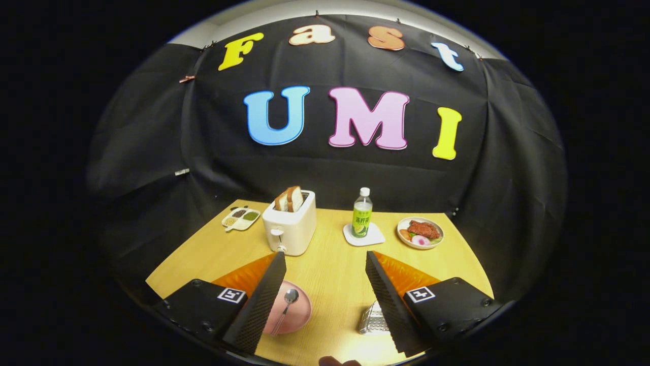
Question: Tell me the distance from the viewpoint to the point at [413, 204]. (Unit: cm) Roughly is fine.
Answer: 81 cm

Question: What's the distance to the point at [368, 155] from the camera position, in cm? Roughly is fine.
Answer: 72 cm

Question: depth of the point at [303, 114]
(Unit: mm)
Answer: 655 mm

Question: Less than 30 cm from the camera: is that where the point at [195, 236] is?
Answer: no

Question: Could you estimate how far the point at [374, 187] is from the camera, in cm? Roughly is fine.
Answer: 78 cm

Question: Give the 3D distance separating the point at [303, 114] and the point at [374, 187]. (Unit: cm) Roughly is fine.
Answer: 51 cm

